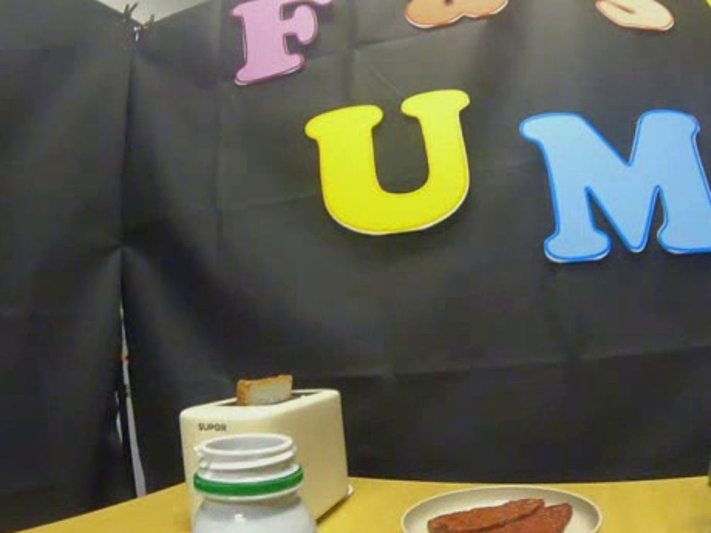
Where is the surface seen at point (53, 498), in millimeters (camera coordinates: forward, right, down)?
(765, -595, 501)

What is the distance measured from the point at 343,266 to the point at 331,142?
0.970ft

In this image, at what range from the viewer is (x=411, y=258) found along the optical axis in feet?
2.890

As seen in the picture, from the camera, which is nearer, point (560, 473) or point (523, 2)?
point (560, 473)

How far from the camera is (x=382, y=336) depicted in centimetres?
86.7

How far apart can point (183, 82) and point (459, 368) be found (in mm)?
1010

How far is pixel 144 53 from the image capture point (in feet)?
3.924

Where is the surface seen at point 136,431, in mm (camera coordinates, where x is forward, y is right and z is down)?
(995, -488, 411)

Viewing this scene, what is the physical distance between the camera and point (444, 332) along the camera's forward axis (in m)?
0.830

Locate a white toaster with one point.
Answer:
[286,439]

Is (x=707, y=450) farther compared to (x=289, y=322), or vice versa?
(x=289, y=322)

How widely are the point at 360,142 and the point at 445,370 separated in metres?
0.517

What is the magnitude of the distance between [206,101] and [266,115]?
0.196 metres

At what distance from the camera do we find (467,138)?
89.2 cm

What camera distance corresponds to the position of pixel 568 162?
0.815m

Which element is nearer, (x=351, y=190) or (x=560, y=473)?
(x=560, y=473)

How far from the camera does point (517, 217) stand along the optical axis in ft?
2.718

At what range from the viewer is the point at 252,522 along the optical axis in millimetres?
133
